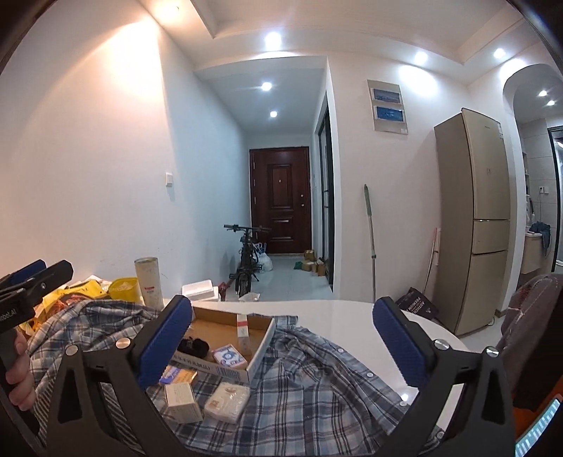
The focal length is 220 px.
I need the actual distance from pixel (300, 193) to the blue plaid shirt located at (316, 386), not the on-screen one.
1: 13.5 ft
2: 7.2 ft
3: 3.9 ft
4: 25.3 ft
1

Judging by depth only, is the blue plaid shirt located at (316, 386) nearer to the viewer than pixel (450, 142)?
1: Yes
2: No
1

Seen from the camera, which is farther off, pixel (300, 193) or pixel (437, 274)?
1: pixel (300, 193)
2: pixel (437, 274)
1

Okay, pixel (268, 233) versus pixel (272, 102): which one's closer to the camera?
1: pixel (272, 102)
2: pixel (268, 233)
1

What is the direct line distance between pixel (268, 233) and pixel (196, 394)?
1: 13.6 ft
2: 3.3 ft
3: 27.7 ft
4: 6.7 ft
1

Determine the distance from pixel (164, 190) to pixel (272, 102).
1: 4.4 ft
2: 6.8 ft
3: 10.3 ft
4: 2.9 ft
2

